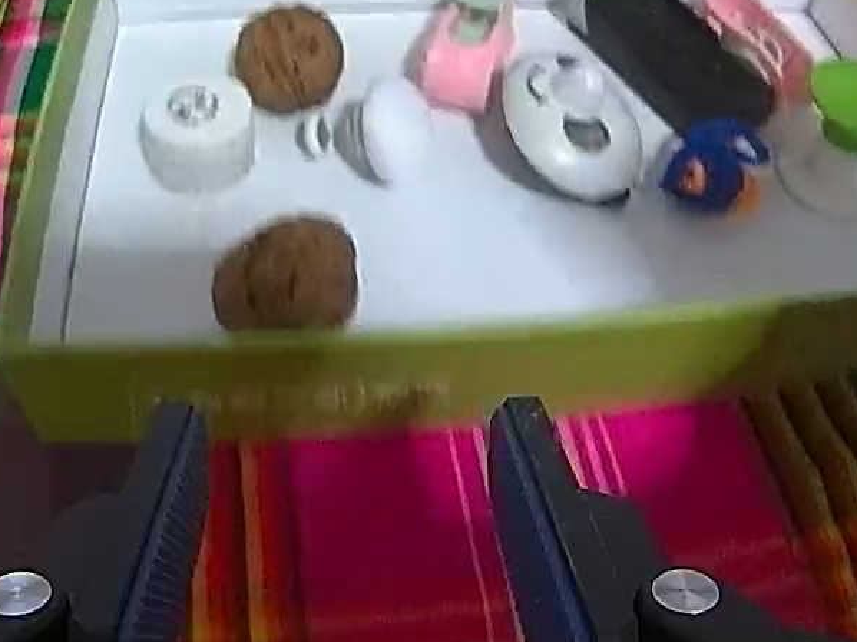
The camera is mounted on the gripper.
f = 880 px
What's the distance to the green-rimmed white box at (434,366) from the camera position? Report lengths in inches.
approximately 6.0 inches

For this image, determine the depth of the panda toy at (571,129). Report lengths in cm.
approximately 20.4 centimetres

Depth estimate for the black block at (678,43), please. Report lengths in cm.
approximately 22.7 centimetres

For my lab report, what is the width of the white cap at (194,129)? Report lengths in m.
approximately 0.029 metres

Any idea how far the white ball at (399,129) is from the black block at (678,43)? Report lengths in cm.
approximately 8.3 centimetres

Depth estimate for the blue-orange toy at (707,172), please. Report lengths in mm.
approximately 200 millimetres

